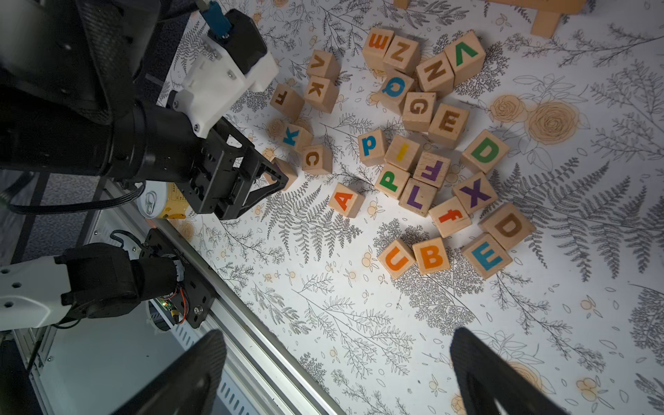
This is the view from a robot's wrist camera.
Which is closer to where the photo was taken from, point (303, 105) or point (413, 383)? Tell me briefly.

Comparing how far point (303, 105) and point (413, 383) are from the camera, the nearer is point (413, 383).

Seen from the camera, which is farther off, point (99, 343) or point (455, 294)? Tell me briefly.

Of the pair point (99, 343) and point (455, 294), the one farther out is point (99, 343).

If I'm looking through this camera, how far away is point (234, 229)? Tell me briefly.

The depth of point (234, 229) is 37.5 cm.

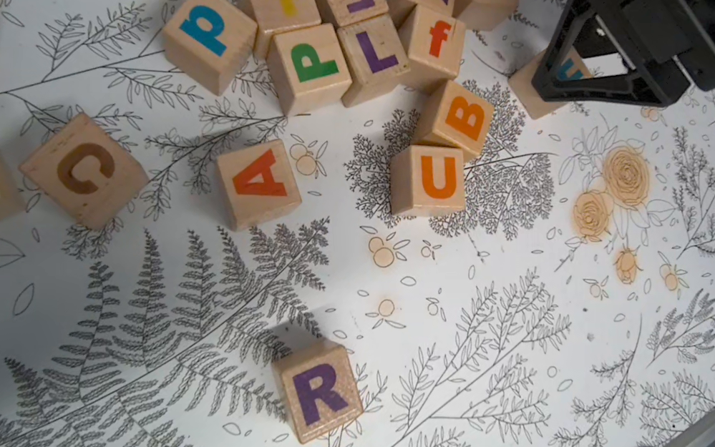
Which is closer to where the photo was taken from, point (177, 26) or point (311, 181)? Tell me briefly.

Comparing how far point (177, 26) and point (311, 181) are from the camera, the nearer is point (177, 26).

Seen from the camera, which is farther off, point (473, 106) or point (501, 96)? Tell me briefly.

Of the pair point (473, 106) and point (501, 96), the one farther out is point (501, 96).

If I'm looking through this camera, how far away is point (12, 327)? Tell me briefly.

The depth of point (12, 327) is 20.4 cm.

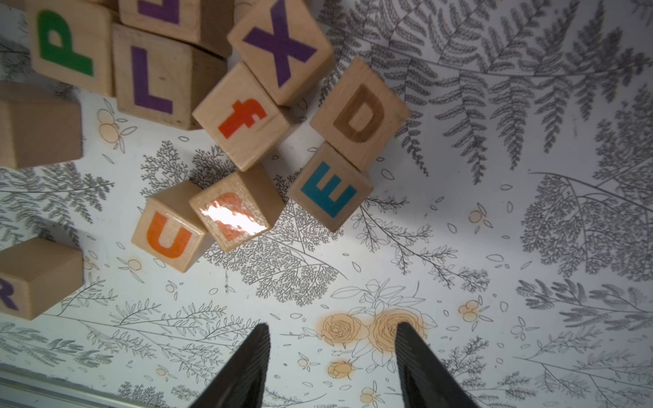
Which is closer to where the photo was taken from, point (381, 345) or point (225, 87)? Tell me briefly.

Comparing how far point (381, 345) and point (225, 87) are from the camera, the nearer is point (225, 87).

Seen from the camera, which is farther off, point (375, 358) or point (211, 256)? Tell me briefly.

Of the pair point (375, 358) and point (211, 256), the one farther out is point (375, 358).

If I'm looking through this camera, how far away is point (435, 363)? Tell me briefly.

The depth of point (435, 363) is 7.3 cm.

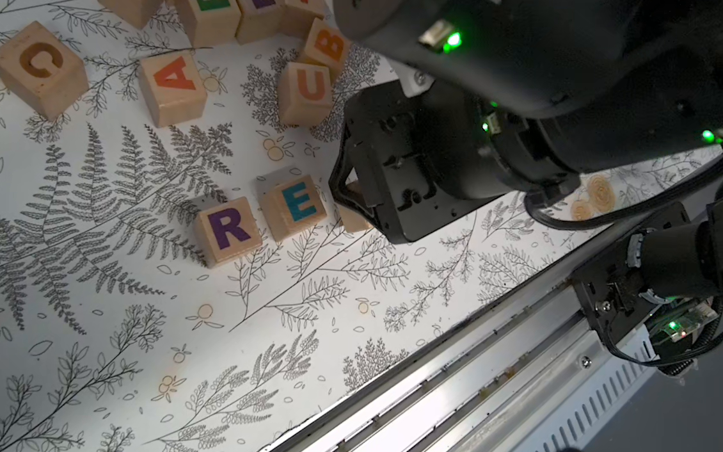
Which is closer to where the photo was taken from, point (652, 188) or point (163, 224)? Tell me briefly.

Comparing how far point (652, 188) and point (163, 224) are from the camera, the nearer is point (163, 224).

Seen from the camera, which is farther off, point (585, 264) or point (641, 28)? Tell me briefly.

Of the pair point (585, 264) and point (641, 28), the one farther out is point (585, 264).

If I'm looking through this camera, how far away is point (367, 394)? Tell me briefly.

The depth of point (367, 394) is 29.6 cm.

